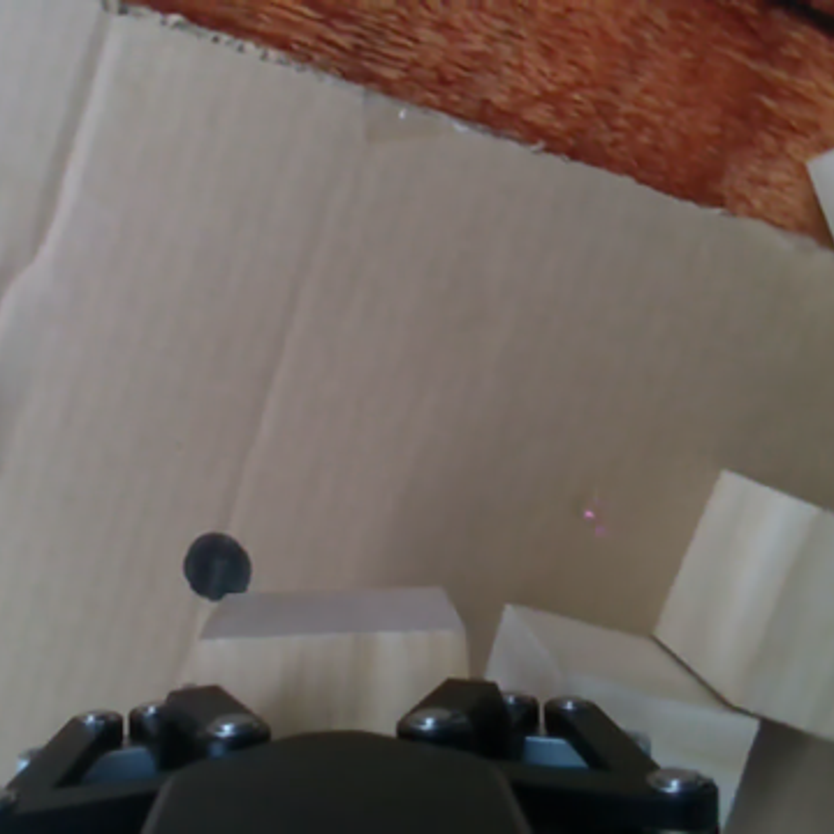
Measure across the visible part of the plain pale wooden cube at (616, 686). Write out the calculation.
True size ≈ 8.1 cm
Edges: (502, 618), (744, 764)
Size in pixels = √((744 − 502)² + (764 − 618)²) = 283 px
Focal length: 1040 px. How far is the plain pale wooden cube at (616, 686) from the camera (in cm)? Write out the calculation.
Distance from the camera = focal length × true size ÷ size in pixels = 1040 × 8.1 ÷ 283 = 29.8 cm
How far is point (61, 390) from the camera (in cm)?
32.1
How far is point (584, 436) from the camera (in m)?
0.34
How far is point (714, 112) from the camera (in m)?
0.34
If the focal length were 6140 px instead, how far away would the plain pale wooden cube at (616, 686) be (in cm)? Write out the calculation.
Distance from the camera = focal length × true size ÷ size in pixels = 6140 × 8.1 ÷ 283 = 175.7 cm
